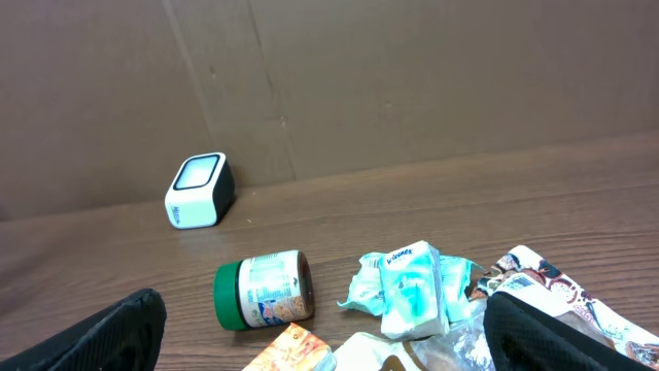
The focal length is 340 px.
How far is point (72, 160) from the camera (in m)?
0.72
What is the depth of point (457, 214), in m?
0.44
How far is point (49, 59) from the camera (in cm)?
62.2
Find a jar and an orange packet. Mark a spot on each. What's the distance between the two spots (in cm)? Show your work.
Jar: pixel (264, 288), depth: about 30.1 cm
Orange packet: pixel (299, 351), depth: about 27.1 cm
Gap across the image: about 5.5 cm
Depth gap = 30.1 - 27.1 = 3.0 cm
Distance = sqrt(gap across the image^2 + depth gap^2) = sqrt(5.5^2 + 3.0^2) = 6.3 cm
